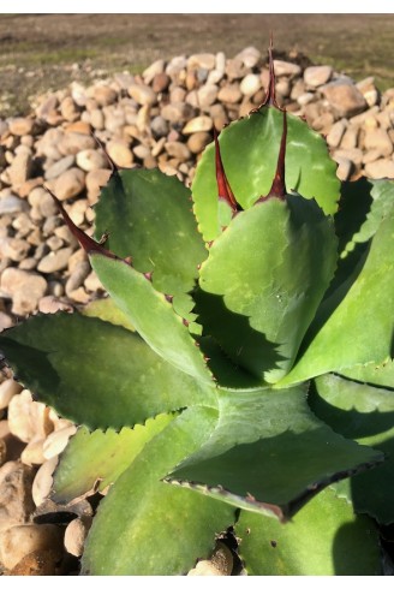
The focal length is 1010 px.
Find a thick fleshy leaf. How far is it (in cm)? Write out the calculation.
Position in the image: (270, 453)
Endpoints: (167, 477), (381, 453)
Apparent size = √((381 − 167)² + (477 − 453)²) = 215 px
True size ≈ 11.1 cm
Depth = focal length × true size ÷ apparent size = 1010 × 11.1 ÷ 215 = 52.1 cm
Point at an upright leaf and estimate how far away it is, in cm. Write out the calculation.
Position in the image: (266, 284)
Endpoints: (239, 363), (297, 197)
Apparent size = √((297 − 239)² + (363 − 197)²) = 176 px
True size ≈ 9.6 cm
Depth = focal length × true size ÷ apparent size = 1010 × 9.6 ÷ 176 = 55.1 cm
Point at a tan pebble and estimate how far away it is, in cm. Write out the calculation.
Position in the image: (43, 481)
Endpoints: (36, 505), (53, 457)
Apparent size = √((53 − 36)² + (505 − 457)²) = 51 px
True size ≈ 3.5 cm
Depth = focal length × true size ÷ apparent size = 1010 × 3.5 ÷ 51 = 69.3 cm
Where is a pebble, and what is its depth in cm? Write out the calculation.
Position in the image: (28, 417)
Endpoints: (15, 396), (41, 436)
Apparent size = √((41 − 15)² + (436 − 396)²) = 48 px
True size ≈ 3.7 cm
Depth = focal length × true size ÷ apparent size = 1010 × 3.7 ÷ 48 = 77.9 cm
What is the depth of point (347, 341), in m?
0.598
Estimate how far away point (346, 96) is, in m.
1.008
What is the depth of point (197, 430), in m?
0.609
